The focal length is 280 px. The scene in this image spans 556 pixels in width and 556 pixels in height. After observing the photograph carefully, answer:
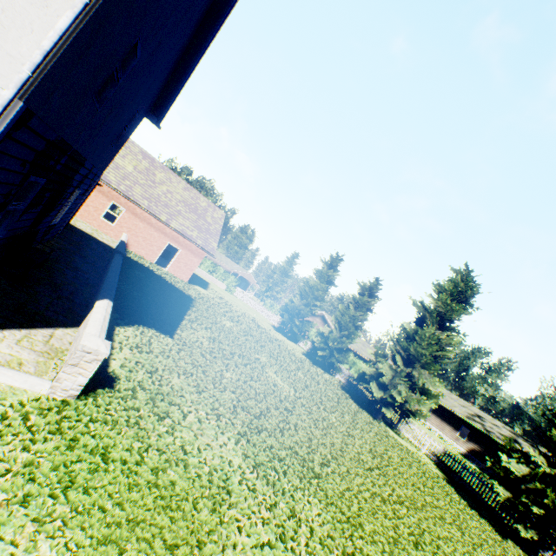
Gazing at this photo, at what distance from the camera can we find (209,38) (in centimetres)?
997

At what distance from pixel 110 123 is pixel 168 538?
374 inches

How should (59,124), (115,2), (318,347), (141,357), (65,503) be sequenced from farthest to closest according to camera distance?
(318,347), (141,357), (59,124), (115,2), (65,503)

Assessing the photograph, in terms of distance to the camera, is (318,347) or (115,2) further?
(318,347)

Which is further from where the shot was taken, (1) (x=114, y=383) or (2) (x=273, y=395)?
(2) (x=273, y=395)

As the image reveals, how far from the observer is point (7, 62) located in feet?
11.1

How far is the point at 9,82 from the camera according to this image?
3432 millimetres

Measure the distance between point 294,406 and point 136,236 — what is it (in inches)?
720

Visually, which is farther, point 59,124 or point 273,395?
point 273,395

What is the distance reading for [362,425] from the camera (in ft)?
53.1

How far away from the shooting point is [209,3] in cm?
916

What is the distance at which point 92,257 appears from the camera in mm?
13023

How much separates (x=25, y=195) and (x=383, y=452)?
16465 millimetres

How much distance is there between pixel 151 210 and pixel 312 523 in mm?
22288

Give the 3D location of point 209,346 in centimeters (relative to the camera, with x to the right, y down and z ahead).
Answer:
(-292, 292, 1188)

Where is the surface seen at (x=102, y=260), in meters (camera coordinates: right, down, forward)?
(-8.66, -0.88, 13.75)

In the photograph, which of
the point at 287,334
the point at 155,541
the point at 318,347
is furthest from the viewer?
the point at 287,334

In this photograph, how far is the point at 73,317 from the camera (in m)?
6.98

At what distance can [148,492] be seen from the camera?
3896mm

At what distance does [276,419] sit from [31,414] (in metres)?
6.81

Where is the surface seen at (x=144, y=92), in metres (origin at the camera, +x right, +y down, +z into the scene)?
(-4.38, -6.10, 9.14)

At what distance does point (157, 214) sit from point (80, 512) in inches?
871

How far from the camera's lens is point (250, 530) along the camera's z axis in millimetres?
4438
